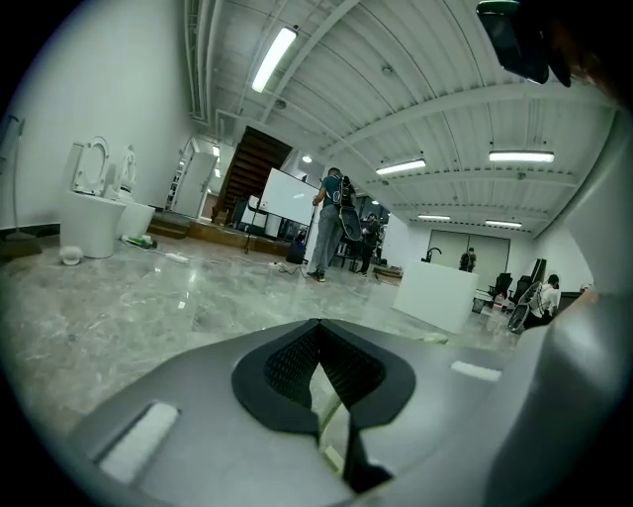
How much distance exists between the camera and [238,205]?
415.1 centimetres

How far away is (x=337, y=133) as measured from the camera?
267.7 cm

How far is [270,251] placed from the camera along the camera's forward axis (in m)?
3.116

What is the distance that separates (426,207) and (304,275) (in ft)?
16.979

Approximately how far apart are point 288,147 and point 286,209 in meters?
1.963

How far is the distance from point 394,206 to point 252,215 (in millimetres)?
5035

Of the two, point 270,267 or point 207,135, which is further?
point 207,135

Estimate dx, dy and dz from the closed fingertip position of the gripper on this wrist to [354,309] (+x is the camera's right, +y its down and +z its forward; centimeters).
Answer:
(29.1, 46.7, 109.0)

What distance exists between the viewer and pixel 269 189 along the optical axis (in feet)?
8.585

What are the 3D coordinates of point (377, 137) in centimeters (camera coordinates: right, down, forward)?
(116.7, -225.9, 248.1)

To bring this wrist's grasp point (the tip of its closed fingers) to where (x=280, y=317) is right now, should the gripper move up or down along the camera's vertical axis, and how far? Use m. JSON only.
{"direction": "down", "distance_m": 0.335}

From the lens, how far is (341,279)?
7.865ft

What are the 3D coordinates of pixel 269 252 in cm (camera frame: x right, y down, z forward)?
(-107.9, 7.2, 310.5)

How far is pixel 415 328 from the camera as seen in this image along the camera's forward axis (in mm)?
1008

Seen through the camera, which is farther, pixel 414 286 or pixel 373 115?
pixel 373 115

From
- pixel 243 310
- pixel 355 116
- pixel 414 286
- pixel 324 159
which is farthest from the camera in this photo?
pixel 324 159

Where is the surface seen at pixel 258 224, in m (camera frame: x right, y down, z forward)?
(-1.617, -0.648, 3.750)

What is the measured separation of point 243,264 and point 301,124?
3.040 m

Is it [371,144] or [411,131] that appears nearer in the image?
[411,131]

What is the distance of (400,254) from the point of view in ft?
19.865

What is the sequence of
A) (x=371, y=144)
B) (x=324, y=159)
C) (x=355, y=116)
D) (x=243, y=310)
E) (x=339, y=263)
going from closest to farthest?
(x=243, y=310) → (x=355, y=116) → (x=371, y=144) → (x=324, y=159) → (x=339, y=263)

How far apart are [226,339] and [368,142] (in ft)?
12.257

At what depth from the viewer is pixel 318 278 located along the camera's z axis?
192.6 cm

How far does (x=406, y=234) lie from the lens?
5998mm

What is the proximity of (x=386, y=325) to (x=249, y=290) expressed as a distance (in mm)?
1047

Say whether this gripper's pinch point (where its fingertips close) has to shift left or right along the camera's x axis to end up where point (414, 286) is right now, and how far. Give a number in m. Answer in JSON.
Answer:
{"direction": "right", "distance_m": 0.972}

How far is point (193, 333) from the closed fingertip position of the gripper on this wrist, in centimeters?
64.3
